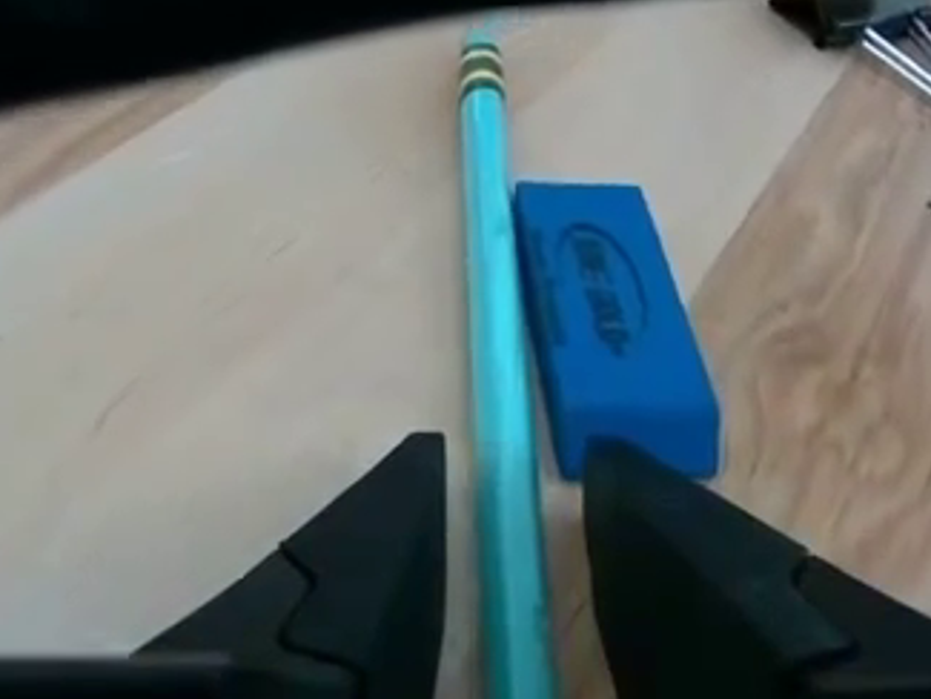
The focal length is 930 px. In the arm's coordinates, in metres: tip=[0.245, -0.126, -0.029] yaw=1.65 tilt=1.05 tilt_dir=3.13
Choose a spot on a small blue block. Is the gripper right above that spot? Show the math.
Small blue block: pixel (628, 388)
Going straight down, the gripper lands at: (519, 485)
Gap right in the image ≈ 0.011 m
Gap up in the image ≈ 0.008 m
Image right, in the arm's axes = (cos(yaw), sin(yaw)) = (cos(1.65), sin(1.65)) = (-0.079, 0.997)
Image up, in the arm's axes = (-sin(yaw), cos(yaw)) = (-0.997, -0.079)
Move = gap right × image right + gap up × image up = 0.011 × (-0.079, 0.997) + 0.008 × (-0.997, -0.079) = (-0.009, 0.010) m
Target = tip + move = (0.245, -0.126) + (-0.009, 0.010) = (0.236, -0.116) m
Distance to move = √((-0.009)² + 0.010²) = 0.013 m
Lined up (within 0.02 m)? 0.013 < 0.02, so yes
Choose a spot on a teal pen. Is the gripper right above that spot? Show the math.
Teal pen: pixel (514, 582)
Going straight down, the gripper lands at: (519, 485)
Gap right in the image ≈ -0.003 m
Gap up in the image ≈ -0.016 m
Image right, in the arm's axes = (cos(yaw), sin(yaw)) = (cos(1.65), sin(1.65)) = (-0.079, 0.997)
Image up, in the arm's axes = (-sin(yaw), cos(yaw)) = (-0.997, -0.079)
Move = gap right × image right + gap up × image up = -0.003 × (-0.079, 0.997) + (-0.016) × (-0.997, -0.079) = (0.016, -0.002) m
Target = tip + move = (0.245, -0.126) + (0.016, -0.002) = (0.261, -0.128) m
Distance to move = √(0.016² + (-0.002)²) = 0.016 m
Lined up (within 0.02 m)? 0.016 < 0.02, so yes
